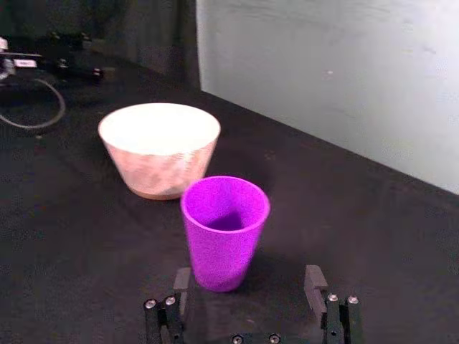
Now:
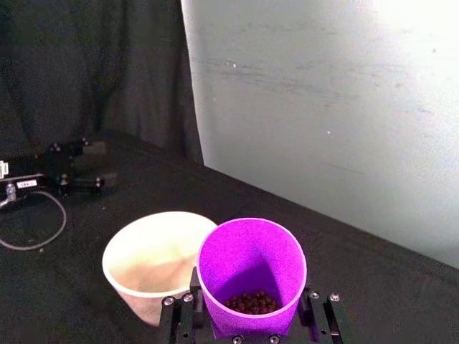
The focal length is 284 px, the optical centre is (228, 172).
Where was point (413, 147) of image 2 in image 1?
[410, 88]
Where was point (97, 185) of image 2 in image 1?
[96, 74]
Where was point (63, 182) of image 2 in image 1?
[62, 65]
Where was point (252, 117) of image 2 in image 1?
[254, 54]
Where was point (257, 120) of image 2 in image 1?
[260, 57]
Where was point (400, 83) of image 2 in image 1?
[408, 20]
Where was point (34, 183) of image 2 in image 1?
[33, 64]
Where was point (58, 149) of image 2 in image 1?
[57, 37]
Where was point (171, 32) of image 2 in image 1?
out of view
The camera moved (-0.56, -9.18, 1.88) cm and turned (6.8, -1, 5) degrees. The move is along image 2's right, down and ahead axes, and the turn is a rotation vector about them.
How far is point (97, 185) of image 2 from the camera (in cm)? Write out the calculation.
Match in image 1: (96, 74)
Lens distortion: small
With the camera's turn undone = (96, 74) rotated by (-6.8, 1, -5) degrees = (100, 122)
Parallax in y = 122 − 185 = -63 px
Pixels from centre = 122 − 172 = -50 px
Depth = (focal length × move down − pixels from centre × move ahead) ÷ parallax = (284 × (-9.18) − (-50) × 1.88) ÷ (-63) = (-2607.12 − (-94)) ÷ (-63) = -2513.12 ÷ (-63) = 39.9 cm
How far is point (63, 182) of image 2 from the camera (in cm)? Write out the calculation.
Match in image 1: (62, 65)
Lens distortion: small
With the camera's turn undone = (62, 65) rotated by (-6.8, 1, -5) degrees = (67, 117)
Parallax in y = 117 − 182 = -65 px
Pixels from centre = 117 − 172 = -55 px
Depth = (focal length × move down − pixels from centre × move ahead) ÷ parallax = (284 × (-9.18) − (-55) × 1.88) ÷ (-65) = (-2607.12 − (-103.4)) ÷ (-65) = -2503.72 ÷ (-65) = 38.5 cm
